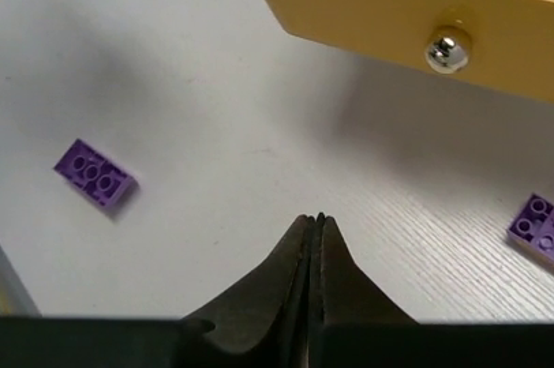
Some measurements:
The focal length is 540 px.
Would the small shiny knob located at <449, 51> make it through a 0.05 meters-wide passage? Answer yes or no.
yes
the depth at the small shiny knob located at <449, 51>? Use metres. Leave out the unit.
0.250
